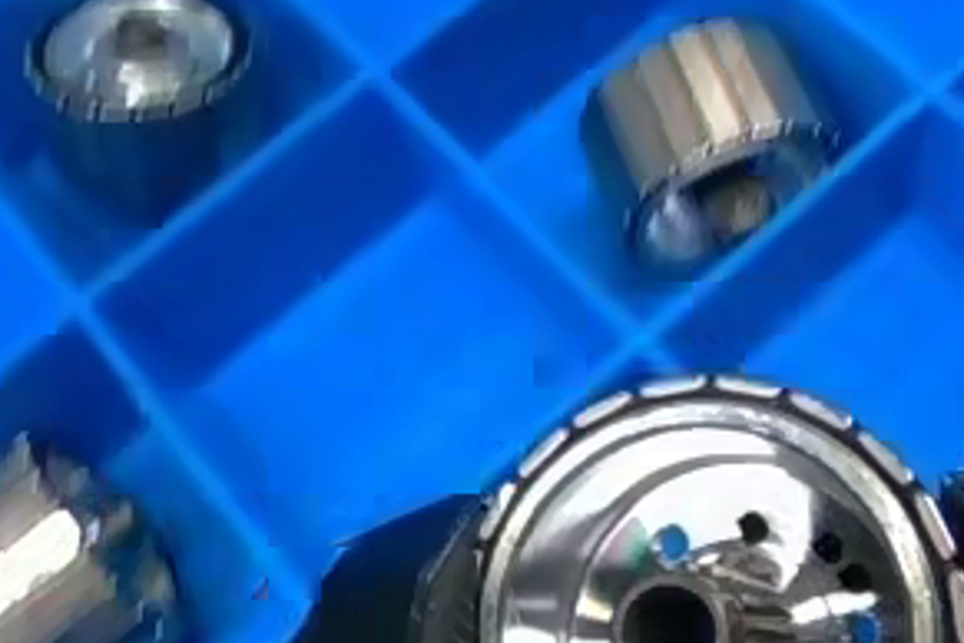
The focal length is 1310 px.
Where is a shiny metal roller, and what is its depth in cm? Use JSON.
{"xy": [707, 134], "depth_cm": 17.5}
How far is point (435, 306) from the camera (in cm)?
20.2
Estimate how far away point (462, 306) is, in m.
0.201
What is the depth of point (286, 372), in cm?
20.2
